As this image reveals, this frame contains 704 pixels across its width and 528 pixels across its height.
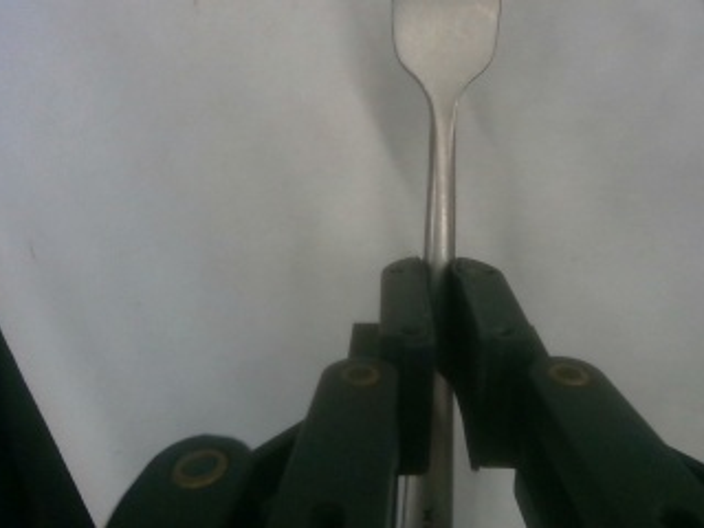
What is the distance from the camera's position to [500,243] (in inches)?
5.13

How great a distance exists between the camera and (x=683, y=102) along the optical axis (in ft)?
0.411

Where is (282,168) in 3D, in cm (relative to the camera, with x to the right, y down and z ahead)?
(-1.9, -2.7, 13.9)

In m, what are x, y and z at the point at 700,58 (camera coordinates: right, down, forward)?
(0.098, -0.058, 0.125)

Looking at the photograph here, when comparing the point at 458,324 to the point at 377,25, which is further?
the point at 377,25

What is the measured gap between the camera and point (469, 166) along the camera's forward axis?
0.132 meters

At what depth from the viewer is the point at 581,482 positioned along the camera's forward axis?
5.0cm

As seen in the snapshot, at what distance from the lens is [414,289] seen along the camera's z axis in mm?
88

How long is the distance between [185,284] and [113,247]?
24mm

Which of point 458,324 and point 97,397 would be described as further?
point 97,397

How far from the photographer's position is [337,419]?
6.1cm

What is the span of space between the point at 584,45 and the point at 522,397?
0.109m

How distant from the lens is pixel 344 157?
13.7cm

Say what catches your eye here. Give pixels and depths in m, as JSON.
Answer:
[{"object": "fork", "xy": [443, 166], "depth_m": 0.094}]

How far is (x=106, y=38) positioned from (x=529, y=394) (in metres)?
0.151

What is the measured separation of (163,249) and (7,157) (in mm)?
54

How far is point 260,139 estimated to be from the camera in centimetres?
14.0
